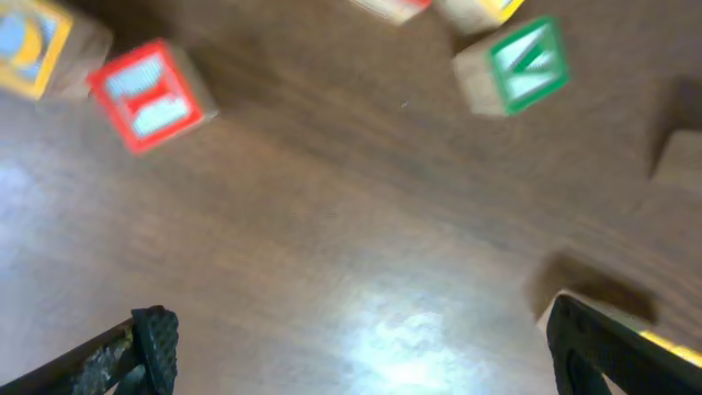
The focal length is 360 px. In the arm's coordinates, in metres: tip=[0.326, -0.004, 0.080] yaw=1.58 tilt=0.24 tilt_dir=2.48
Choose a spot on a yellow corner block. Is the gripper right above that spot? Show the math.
Yellow corner block: pixel (35, 21)
Going straight down, the gripper lands at: (322, 217)
Error right in the picture ≈ -0.094 m
Error up in the picture ≈ 0.082 m
Picture right, in the arm's axes = (cos(yaw), sin(yaw)) = (cos(1.58), sin(1.58)) = (-0.009, 1.000)
Picture up, in the arm's axes = (-sin(yaw), cos(yaw)) = (-1.000, -0.009)
Move = error right · picture right + error up · picture up = -0.094 · (-0.009, 1.000) + 0.082 · (-1.000, -0.009) = (-0.081, -0.095) m
Target = tip + move = (0.326, -0.004) + (-0.081, -0.095) = (0.245, -0.099) m
Distance to move = √((-0.081)² + (-0.095)²) = 0.125 m
Lined up (within 0.02 m)? 0.125 ≥ 0.02, so no
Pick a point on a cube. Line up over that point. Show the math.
Cube: pixel (55, 43)
Going straight down, the gripper lands at: (322, 217)
Error right in the picture ≈ -0.090 m
Error up in the picture ≈ 0.075 m
Picture right, in the arm's axes = (cos(yaw), sin(yaw)) = (cos(1.58), sin(1.58)) = (-0.009, 1.000)
Picture up, in the arm's axes = (-sin(yaw), cos(yaw)) = (-1.000, -0.009)
Move = error right · picture right + error up · picture up = -0.090 · (-0.009, 1.000) + 0.075 · (-1.000, -0.009) = (-0.074, -0.091) m
Target = tip + move = (0.326, -0.004) + (-0.074, -0.091) = (0.252, -0.095) m
Distance to move = √((-0.074)² + (-0.091)²) = 0.117 m
Lined up before the move (within 0.02 m)? 0.117 ≥ 0.02, so no
